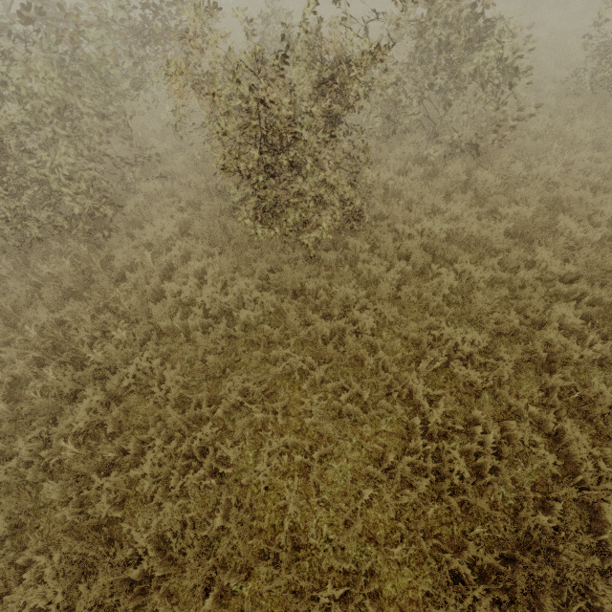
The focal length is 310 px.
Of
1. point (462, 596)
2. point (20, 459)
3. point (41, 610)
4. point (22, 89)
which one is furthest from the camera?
point (22, 89)

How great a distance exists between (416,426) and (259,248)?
4.81 m

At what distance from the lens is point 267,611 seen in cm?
368

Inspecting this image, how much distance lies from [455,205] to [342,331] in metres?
3.77

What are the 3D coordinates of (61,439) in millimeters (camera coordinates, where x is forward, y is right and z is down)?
(4461, -3562, 1945)

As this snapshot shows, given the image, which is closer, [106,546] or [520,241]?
[106,546]

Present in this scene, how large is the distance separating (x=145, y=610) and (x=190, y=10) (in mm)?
8067

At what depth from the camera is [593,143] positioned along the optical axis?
7988mm

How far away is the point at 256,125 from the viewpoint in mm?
3398

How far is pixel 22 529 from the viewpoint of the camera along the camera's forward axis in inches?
169

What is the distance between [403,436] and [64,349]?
18.8ft

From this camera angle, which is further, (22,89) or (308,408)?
(22,89)

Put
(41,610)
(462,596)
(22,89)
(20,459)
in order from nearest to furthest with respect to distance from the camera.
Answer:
(462,596), (41,610), (20,459), (22,89)

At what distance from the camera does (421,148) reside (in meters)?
7.74

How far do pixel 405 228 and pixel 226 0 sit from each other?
67.6 ft

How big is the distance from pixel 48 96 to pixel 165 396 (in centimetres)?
610

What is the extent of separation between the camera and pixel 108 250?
675cm

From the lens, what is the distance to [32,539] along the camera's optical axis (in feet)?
13.4

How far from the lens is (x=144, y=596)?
3.83 m

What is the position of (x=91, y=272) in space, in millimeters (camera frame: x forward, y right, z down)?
(6738, -4727, -748)

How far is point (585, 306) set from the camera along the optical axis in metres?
5.41

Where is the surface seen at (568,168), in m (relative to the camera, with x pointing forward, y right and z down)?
(7.16, 6.15, -3.21)

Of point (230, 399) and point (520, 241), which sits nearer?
point (230, 399)
